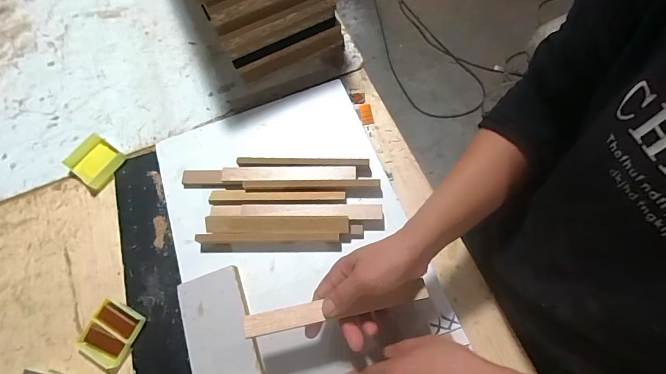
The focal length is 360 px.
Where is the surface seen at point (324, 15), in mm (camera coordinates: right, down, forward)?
(-13, -266, 553)

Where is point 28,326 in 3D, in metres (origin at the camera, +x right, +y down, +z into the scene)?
(-0.393, 0.180, 0.460)

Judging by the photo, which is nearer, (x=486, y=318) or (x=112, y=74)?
(x=486, y=318)

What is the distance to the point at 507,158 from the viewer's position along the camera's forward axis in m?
0.333

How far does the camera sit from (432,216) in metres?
0.336

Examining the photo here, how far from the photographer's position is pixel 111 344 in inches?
17.19

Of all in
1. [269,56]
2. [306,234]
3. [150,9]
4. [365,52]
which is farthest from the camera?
[365,52]

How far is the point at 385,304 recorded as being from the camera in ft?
1.155

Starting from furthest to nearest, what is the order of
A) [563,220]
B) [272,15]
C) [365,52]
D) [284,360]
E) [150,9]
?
1. [365,52]
2. [150,9]
3. [272,15]
4. [284,360]
5. [563,220]

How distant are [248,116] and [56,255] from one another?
0.327 meters

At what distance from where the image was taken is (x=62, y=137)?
564mm

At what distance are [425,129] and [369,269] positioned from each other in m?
1.218

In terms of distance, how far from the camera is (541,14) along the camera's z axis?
167.0 cm

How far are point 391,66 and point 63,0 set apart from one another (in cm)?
120.6

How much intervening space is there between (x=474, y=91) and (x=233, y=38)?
3.989 ft

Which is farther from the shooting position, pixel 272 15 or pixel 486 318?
pixel 272 15

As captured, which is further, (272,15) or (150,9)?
(150,9)

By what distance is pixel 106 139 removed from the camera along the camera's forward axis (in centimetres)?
55.5

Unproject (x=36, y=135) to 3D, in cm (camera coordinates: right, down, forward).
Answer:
(-47.4, -8.2, 56.9)

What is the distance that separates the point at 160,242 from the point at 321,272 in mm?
231

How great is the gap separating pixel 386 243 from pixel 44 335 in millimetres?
454

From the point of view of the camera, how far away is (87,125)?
1.870ft

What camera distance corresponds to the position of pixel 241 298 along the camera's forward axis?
423 millimetres
